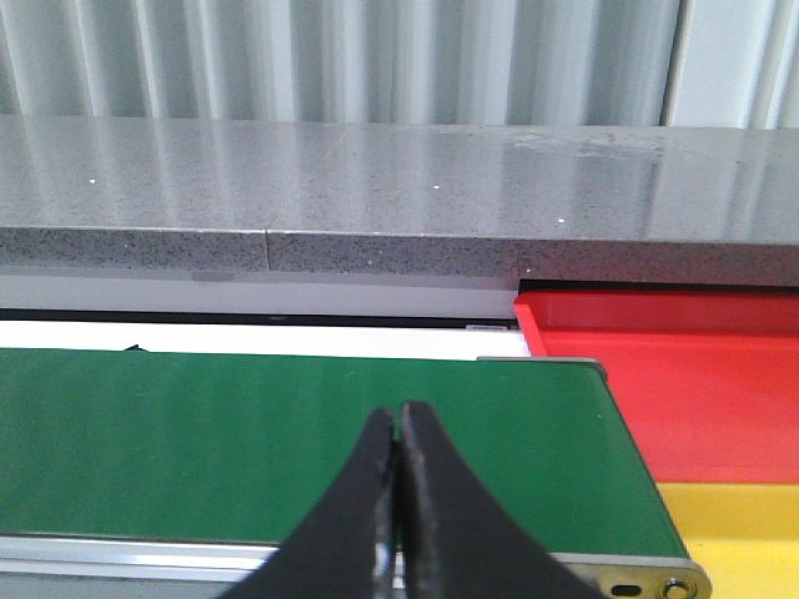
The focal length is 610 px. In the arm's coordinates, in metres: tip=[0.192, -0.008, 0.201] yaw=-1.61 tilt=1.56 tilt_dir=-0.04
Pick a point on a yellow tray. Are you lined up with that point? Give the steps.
Yellow tray: pixel (739, 529)
Where the gripper would land, going straight down: below the picture
Error right in the picture ≈ 0.182 m
Error up in the picture ≈ 0.168 m
Picture right, in the arm's axes = (cos(yaw), sin(yaw)) = (cos(-1.61), sin(-1.61)) = (-0.039, -0.999)
Picture up, in the arm's axes = (-sin(yaw), cos(yaw)) = (0.999, -0.039)
Move = error right · picture right + error up · picture up = 0.182 · (-0.039, -0.999) + 0.168 · (0.999, -0.039) = (0.161, -0.188) m
New position = tip + move = (0.192, -0.008) + (0.161, -0.188) = (0.353, -0.196) m
Distance to move = √(0.161² + (-0.188)²) = 0.248 m
Lined up (within 0.02 m)? 0.248 ≥ 0.02, so no
